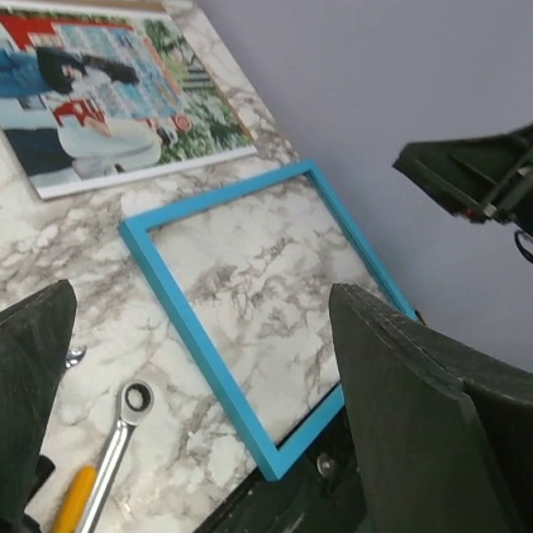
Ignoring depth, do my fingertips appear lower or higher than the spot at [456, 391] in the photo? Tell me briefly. In the photo, the fingertips appear higher than the spot at [456, 391].
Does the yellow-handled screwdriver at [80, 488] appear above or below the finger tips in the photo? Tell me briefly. The yellow-handled screwdriver at [80, 488] appears below the finger tips in the photo.
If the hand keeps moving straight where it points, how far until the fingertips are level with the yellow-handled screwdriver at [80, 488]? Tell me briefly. 2.3 centimetres.
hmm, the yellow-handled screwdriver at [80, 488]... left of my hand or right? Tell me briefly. I'm going with left.
